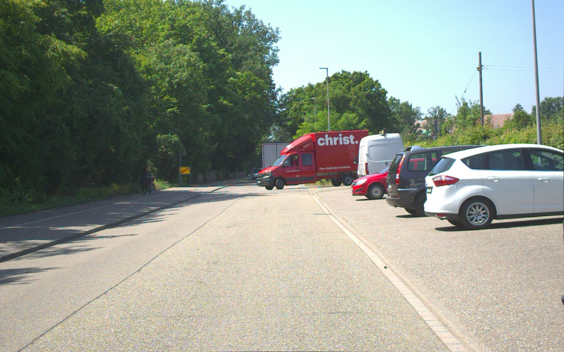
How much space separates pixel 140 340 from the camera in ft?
27.8

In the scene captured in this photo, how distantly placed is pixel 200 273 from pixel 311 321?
14.9ft

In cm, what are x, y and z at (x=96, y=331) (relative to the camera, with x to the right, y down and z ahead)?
(-166, 143, 911)

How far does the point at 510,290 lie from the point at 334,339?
313cm

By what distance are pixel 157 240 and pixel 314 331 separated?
11943 millimetres

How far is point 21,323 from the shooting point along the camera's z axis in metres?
9.83

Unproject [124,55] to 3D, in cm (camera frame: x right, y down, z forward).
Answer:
(-931, -698, 6038)

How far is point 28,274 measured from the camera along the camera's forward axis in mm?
15131

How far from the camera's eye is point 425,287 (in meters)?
11.7

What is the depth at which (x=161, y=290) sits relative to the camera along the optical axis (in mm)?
11950

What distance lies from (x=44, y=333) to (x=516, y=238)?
9706mm

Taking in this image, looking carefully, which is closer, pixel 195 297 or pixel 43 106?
pixel 195 297

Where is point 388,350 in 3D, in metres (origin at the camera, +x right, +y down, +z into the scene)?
(0.86, 1.41, 8.03)

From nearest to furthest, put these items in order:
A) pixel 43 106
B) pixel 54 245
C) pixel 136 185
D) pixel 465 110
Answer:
pixel 54 245 < pixel 43 106 < pixel 136 185 < pixel 465 110

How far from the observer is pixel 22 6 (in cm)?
3492

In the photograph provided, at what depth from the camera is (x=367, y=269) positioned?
13849mm

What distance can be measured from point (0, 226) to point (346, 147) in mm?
36598

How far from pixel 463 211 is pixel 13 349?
12.4 metres

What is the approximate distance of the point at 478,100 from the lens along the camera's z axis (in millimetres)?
76318

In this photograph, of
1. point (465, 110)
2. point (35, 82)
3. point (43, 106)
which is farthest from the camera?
point (465, 110)

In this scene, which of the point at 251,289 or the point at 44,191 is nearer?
the point at 251,289

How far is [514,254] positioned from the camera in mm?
14254

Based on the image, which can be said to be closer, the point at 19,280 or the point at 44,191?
the point at 19,280
